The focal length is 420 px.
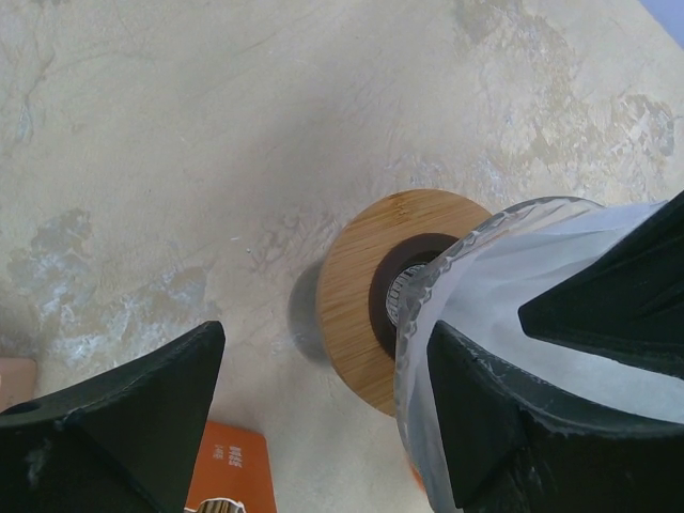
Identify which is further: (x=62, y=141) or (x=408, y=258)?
(x=62, y=141)

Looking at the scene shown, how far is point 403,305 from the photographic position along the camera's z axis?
15.9cm

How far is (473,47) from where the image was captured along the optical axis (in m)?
0.368

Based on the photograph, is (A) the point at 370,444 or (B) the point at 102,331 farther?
(A) the point at 370,444

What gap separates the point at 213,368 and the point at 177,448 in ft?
0.105

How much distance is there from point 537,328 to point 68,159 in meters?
0.298

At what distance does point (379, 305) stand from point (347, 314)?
0.046 ft

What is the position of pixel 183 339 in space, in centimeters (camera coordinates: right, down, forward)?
(-4.7, 2.3, 11.9)

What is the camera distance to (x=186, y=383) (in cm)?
11.2

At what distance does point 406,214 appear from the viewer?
0.585 feet

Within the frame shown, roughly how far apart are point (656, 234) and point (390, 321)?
0.095 metres

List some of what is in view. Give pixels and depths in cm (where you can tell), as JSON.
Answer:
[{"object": "white coffee filter", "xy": [503, 278], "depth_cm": 17.0}, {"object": "glass dripper", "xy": [348, 288]}]

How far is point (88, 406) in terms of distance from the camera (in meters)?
0.073

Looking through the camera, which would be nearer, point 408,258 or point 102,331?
point 408,258

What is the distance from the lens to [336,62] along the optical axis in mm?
331

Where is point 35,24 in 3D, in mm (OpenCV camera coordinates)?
(-209, -159, 277)

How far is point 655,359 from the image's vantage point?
0.340 feet

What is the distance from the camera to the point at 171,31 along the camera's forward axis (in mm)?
300
